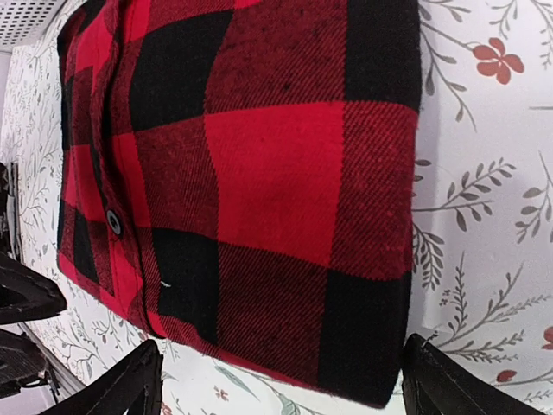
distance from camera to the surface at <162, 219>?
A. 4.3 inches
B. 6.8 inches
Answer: A
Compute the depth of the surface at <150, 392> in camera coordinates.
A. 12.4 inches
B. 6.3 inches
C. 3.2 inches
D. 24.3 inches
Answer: C
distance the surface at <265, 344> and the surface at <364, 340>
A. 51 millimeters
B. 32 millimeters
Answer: B
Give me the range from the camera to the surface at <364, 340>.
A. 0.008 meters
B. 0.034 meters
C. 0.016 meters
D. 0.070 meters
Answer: D
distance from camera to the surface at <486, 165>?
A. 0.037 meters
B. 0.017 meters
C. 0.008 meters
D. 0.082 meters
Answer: D
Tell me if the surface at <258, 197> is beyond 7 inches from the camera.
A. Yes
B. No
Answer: B
